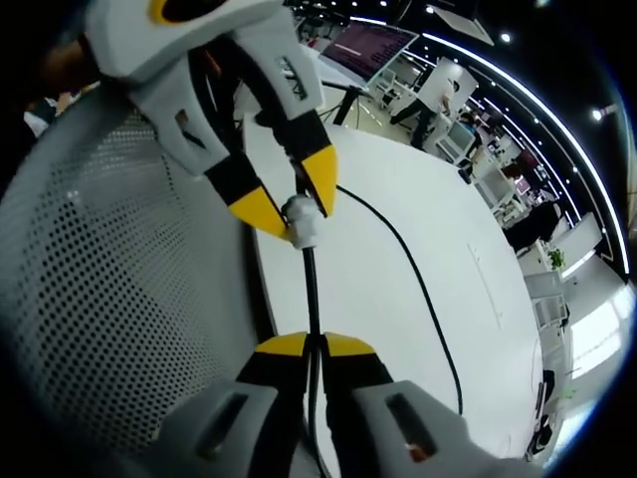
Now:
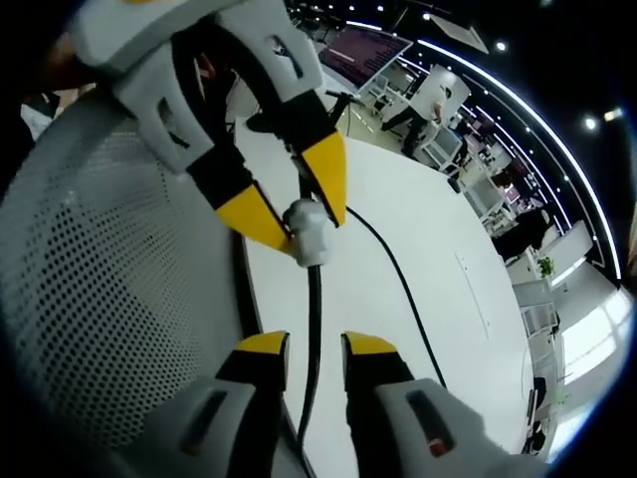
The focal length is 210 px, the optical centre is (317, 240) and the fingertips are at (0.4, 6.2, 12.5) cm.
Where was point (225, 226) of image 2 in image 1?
[234, 220]
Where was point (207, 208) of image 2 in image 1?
[220, 204]
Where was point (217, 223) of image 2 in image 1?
[226, 217]
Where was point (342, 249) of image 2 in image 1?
[352, 238]
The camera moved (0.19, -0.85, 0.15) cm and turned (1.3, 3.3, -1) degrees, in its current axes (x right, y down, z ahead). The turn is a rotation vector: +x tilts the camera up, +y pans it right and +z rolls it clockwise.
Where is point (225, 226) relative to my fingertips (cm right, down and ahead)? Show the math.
Match in image 1: (234, 220)
Lens distortion: small
Without the rotation = (234, 220) rotated by (-1.3, -3.3, 1) degrees = (220, 223)
Shift in x = 220 - 225 = -5 px, too small to triangulate
Depth by eye ≈ 28.6 cm
Right of the camera ≈ -13.5 cm
Down from the camera ≈ -2.1 cm
Offset = (right, down, depth) - fingertips = (-13.5, -2.1, 28.6) - (0.4, 6.2, 12.5) = (-13.9, -8.3, 16.1) cm
Between the fingers? no
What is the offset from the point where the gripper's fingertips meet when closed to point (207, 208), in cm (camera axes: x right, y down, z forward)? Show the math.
Match in image 1: (220, 204)
Lens distortion: too large to triangulate
Depth by eye ≈ 28.5 cm
Right of the camera ≈ -16.7 cm
Down from the camera ≈ -4.8 cm
Offset = (right, down, depth) - fingertips = (-16.7, -4.8, 28.5) - (0.4, 6.2, 12.5) = (-17.1, -11.0, 16.0) cm
Between the fingers? no
